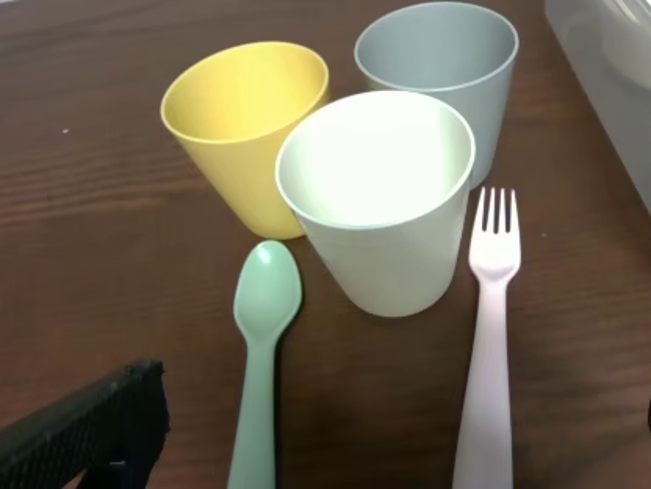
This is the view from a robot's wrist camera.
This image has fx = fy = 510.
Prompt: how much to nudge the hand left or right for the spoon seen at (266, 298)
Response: left by 65 millimetres

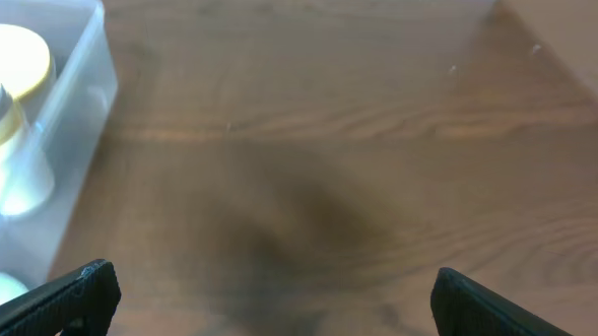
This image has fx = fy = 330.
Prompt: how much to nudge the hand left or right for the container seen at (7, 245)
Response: left by 170 millimetres

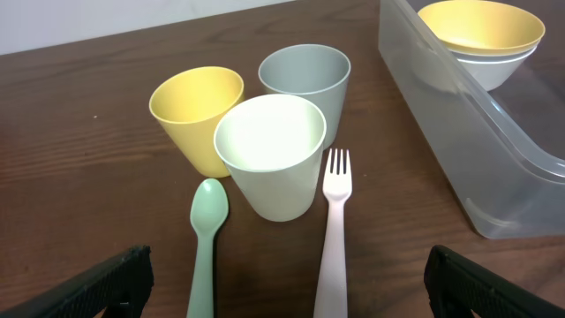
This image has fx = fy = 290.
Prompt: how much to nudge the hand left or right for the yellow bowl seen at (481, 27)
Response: right by 230 millimetres

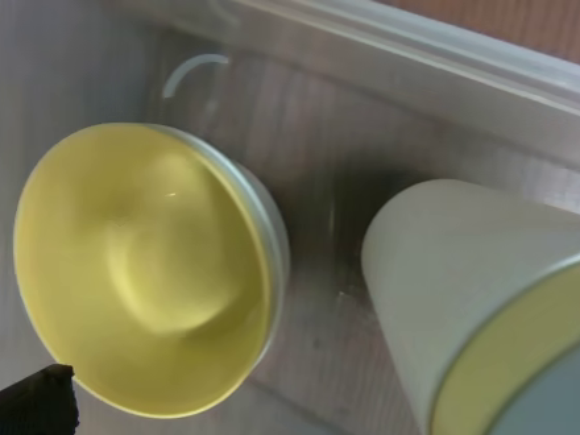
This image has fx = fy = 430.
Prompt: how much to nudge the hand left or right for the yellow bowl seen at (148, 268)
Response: left by 65 millimetres

